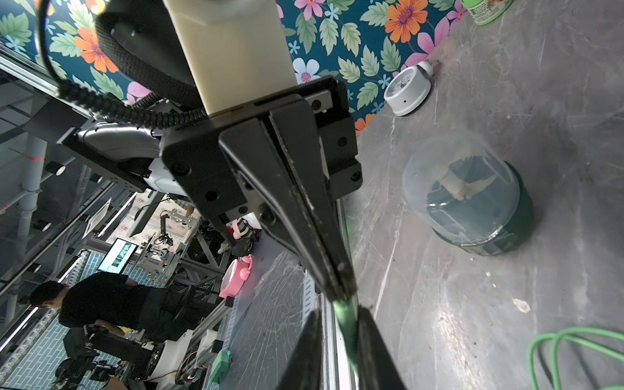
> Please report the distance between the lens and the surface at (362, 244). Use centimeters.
41.3 centimeters
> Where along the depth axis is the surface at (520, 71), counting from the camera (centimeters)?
29.5 centimeters
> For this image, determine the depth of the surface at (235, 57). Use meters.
0.111 meters
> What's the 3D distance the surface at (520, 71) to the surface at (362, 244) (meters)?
0.330 meters
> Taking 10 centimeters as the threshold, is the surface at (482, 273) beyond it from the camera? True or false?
true
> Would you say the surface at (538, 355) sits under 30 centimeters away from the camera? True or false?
true
